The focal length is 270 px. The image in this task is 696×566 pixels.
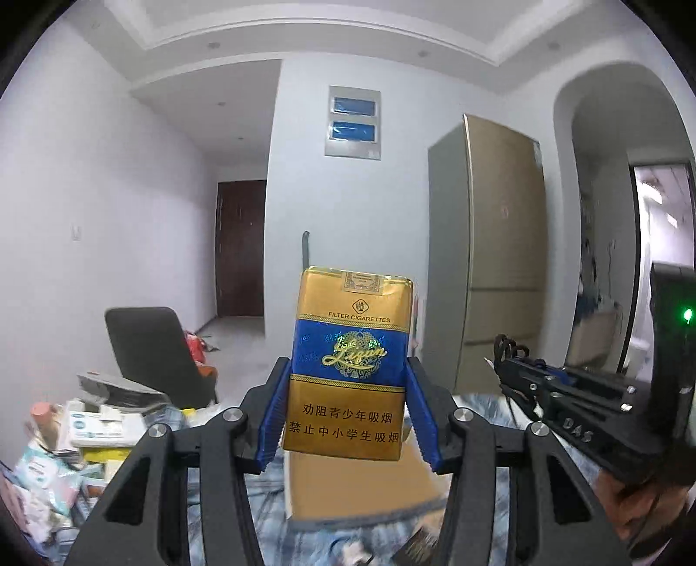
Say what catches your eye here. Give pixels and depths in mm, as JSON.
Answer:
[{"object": "flat brown cardboard box", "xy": [361, 483], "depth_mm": 354}]

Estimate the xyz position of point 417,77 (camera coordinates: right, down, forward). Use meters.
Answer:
(0.478, -1.489, 1.344)

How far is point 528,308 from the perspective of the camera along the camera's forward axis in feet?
3.729

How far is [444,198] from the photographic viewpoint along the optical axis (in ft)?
4.175

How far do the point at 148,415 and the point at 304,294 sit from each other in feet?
1.747

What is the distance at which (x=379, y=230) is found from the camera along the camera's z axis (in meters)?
1.480

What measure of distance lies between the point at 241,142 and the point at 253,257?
1.765 m

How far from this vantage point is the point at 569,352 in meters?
1.377

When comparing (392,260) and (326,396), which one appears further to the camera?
(392,260)

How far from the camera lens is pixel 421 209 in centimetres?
149.2

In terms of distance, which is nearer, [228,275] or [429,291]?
[429,291]

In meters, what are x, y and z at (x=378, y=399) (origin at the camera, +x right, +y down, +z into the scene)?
(0.013, 0.044, 0.104)

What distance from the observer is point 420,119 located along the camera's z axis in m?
1.400

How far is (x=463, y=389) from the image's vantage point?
3.792ft

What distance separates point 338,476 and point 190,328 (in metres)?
3.241

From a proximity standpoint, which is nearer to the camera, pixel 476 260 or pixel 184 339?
pixel 184 339

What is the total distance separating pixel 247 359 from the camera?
257.5cm

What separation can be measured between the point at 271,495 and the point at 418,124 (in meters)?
1.847
